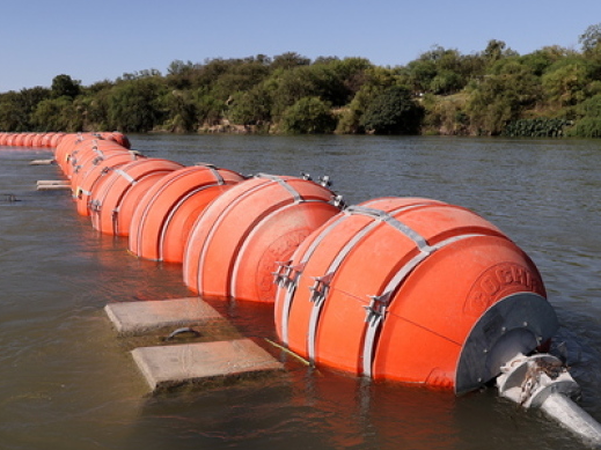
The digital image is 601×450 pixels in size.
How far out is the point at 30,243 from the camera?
9992 millimetres

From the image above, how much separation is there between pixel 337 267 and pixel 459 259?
2.79ft

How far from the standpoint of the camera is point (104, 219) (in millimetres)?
11053

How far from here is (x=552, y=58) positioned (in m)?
80.0

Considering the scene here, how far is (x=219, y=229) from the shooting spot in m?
7.07

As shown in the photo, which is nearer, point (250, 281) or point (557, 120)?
point (250, 281)

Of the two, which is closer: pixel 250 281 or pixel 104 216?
pixel 250 281

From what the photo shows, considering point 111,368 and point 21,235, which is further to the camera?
point 21,235

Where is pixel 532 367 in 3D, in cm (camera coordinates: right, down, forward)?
(149, 95, 460)

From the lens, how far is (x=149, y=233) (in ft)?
29.4

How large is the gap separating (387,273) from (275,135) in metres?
61.7

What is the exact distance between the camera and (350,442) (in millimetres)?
4049

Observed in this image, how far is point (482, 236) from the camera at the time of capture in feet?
16.5

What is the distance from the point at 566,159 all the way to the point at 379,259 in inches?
1095

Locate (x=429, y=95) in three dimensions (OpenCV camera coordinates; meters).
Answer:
(12.86, -13.61, 71.53)

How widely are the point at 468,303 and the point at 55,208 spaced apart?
11.9m

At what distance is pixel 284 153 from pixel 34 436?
33.9 meters

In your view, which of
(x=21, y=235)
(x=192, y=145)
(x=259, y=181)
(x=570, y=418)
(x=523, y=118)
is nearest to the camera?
(x=570, y=418)

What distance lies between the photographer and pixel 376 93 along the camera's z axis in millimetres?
70910

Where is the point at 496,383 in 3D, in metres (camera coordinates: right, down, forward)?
(1.36, 1.15, 4.94)

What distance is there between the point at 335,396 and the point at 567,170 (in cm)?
2207

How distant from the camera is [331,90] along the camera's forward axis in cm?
7971

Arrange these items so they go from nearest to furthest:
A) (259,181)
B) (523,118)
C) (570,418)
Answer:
1. (570,418)
2. (259,181)
3. (523,118)
